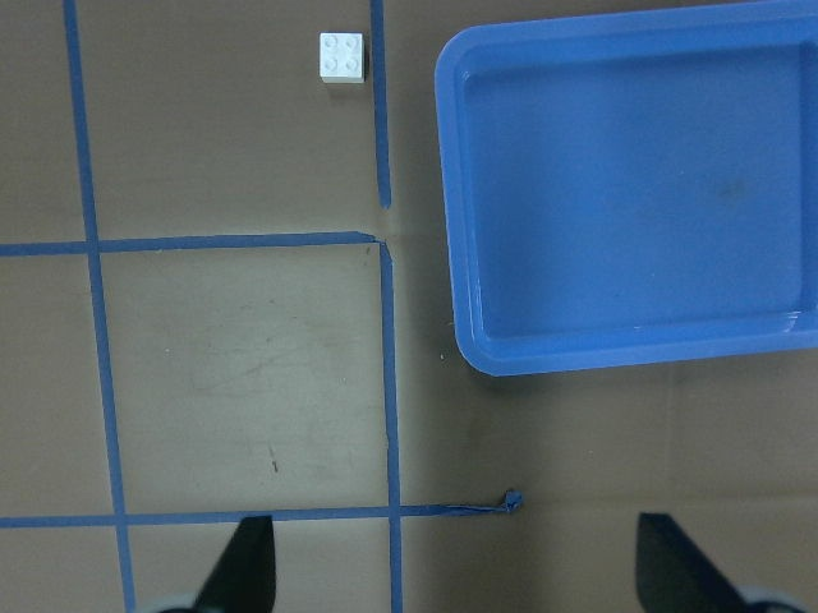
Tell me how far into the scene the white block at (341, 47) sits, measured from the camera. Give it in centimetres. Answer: I'd say 44.9 cm.
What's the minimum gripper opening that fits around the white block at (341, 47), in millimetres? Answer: Just about 33 mm.
